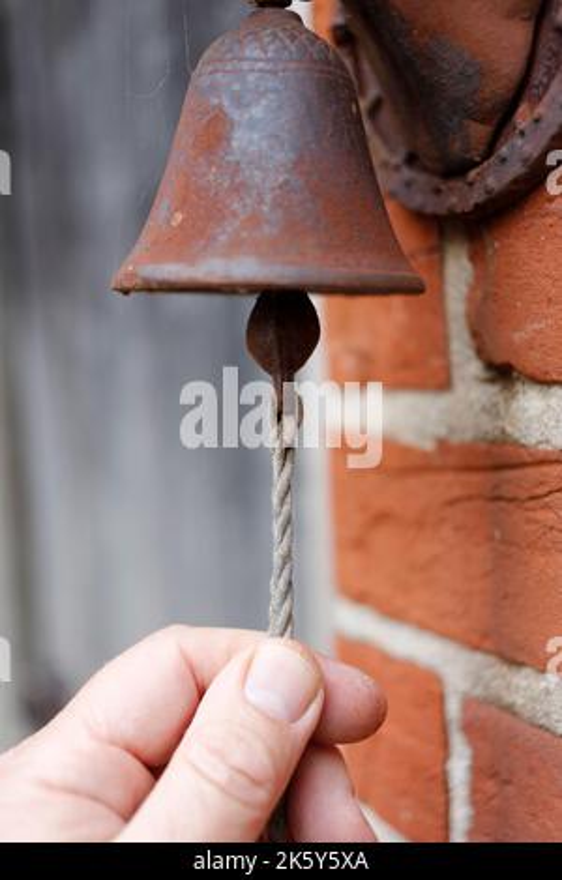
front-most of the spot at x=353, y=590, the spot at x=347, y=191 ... spot at x=347, y=191
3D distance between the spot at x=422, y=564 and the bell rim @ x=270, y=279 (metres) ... 0.186
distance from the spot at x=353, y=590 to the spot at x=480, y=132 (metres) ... 0.211
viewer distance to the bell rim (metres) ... 0.468
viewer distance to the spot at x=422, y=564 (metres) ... 0.622
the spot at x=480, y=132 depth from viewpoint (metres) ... 0.541
